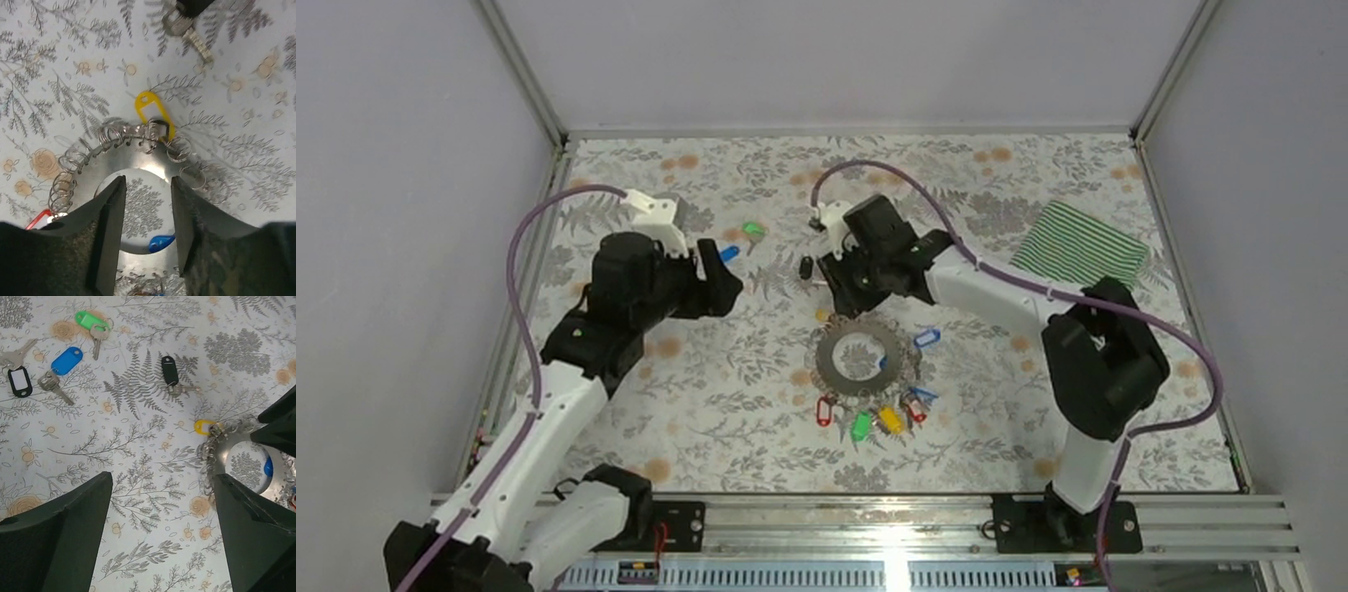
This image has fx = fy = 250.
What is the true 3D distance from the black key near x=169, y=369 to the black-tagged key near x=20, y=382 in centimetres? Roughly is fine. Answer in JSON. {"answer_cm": 20}
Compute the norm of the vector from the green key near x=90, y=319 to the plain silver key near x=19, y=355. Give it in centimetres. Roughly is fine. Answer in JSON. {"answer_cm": 11}
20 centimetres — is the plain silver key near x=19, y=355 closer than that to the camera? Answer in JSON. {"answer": false}
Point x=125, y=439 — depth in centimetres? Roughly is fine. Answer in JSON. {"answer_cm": 34}
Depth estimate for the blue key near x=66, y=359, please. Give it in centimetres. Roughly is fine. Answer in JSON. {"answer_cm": 33}
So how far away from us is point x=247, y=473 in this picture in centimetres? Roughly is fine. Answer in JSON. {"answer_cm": 37}
